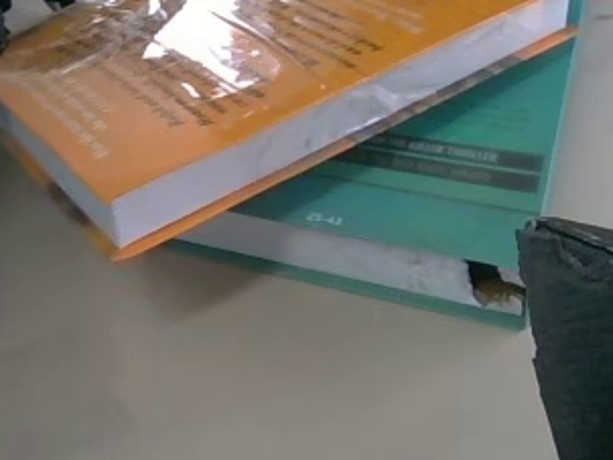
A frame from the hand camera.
> I'm checking: pixel (486, 169) further than 60 centimetres from the camera? (yes/no)
No
> What distance is pixel (540, 102) from the camera at? Round it. Tell me briefly.
Roughly 33 centimetres from the viewpoint.
> distance camera pixel (520, 181)
Round it. Answer in a sentence.
It's roughly 30 centimetres from the lens.
> Pixel (549, 59) is how far from the camera? Round it. Tell me briefly.
35 centimetres, roughly.
> How far is pixel (540, 102) away from pixel (520, 181)? Round it. Answer in a sentence.
I get 5 centimetres.
> Give the 3D distance separating pixel (94, 321) and pixel (549, 59). Round it. Answer in a sentence.
It comes to 22 centimetres.
> is the camera less than 14 centimetres away from pixel (187, 311)
(yes/no)
No
